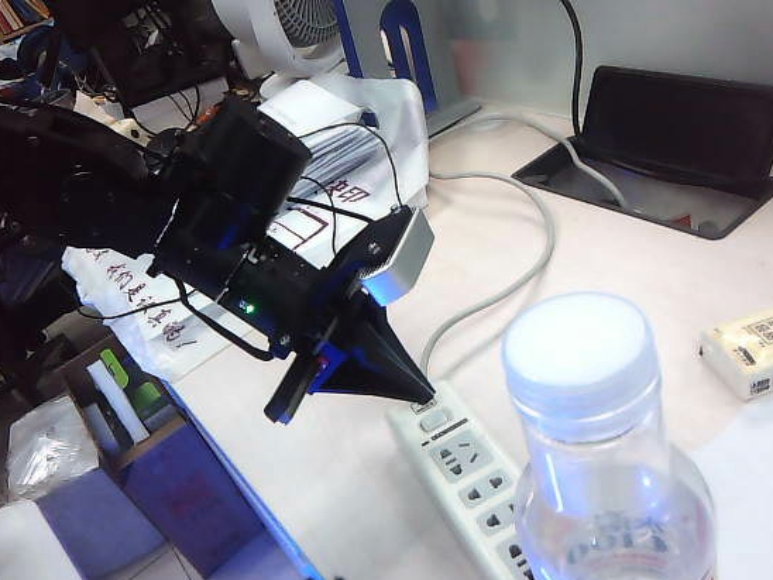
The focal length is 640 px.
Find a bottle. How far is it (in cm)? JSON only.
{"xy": [615, 508], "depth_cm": 18.6}
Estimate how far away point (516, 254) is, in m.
0.654
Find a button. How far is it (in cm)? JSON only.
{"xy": [433, 419], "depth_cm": 47.0}
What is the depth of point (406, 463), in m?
0.491
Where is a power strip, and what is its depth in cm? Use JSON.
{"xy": [470, 479], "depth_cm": 42.3}
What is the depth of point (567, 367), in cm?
16.6
